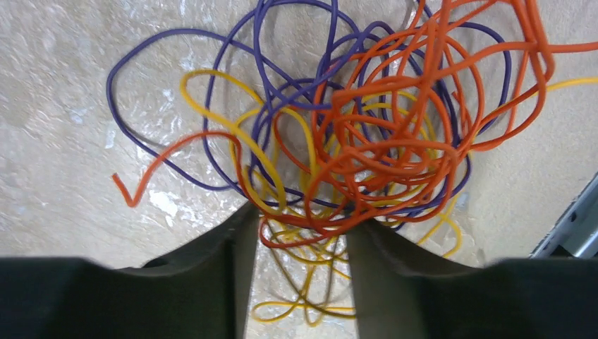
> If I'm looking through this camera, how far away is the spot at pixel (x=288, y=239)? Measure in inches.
Depth: 6.3 inches.
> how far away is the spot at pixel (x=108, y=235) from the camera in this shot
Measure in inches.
About 6.2 inches from the camera.
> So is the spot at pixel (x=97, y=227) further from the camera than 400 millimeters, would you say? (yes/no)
No
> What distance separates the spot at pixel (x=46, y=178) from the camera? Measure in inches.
About 5.6 inches from the camera.
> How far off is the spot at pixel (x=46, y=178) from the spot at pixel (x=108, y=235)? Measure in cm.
I'd say 3.9 centimeters.
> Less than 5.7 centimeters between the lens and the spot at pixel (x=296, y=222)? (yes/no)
No
